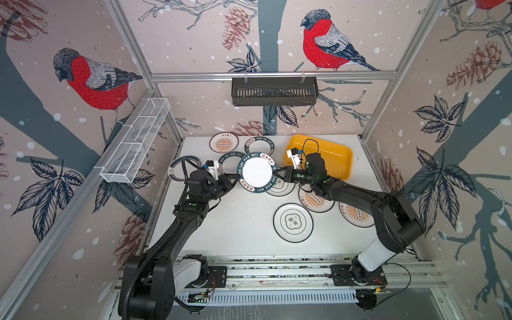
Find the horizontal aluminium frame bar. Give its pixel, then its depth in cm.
(153, 74), 93.5 cm
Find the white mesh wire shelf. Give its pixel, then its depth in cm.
(123, 165), 70.6 cm
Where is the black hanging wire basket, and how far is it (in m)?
(246, 92), 0.946 m
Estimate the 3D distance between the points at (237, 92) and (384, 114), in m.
0.828
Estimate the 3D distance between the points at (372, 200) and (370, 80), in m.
0.746
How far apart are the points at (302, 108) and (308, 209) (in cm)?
56.8
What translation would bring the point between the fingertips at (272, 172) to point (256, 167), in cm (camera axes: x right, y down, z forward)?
-6.9, -2.1, -0.1
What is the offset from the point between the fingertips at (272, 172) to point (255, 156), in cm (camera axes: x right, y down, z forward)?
-7.4, -6.8, 0.7
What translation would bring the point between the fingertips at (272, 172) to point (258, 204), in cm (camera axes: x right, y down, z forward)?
-6.6, 16.3, 8.1
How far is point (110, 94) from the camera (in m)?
0.730
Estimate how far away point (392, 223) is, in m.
0.462
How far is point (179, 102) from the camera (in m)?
1.079
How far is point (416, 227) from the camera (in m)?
0.473
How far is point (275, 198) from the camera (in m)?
0.959
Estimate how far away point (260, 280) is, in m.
0.740
